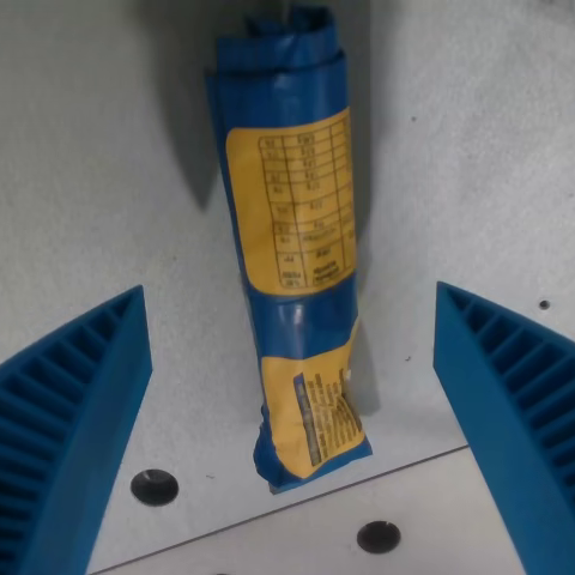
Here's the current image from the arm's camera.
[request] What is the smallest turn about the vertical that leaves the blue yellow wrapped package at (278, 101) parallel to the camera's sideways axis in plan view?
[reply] 84 deg
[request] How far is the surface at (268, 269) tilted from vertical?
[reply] 58 deg
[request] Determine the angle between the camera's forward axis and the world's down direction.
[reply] 27 deg
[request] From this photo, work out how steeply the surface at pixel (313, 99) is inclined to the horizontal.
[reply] 13 deg
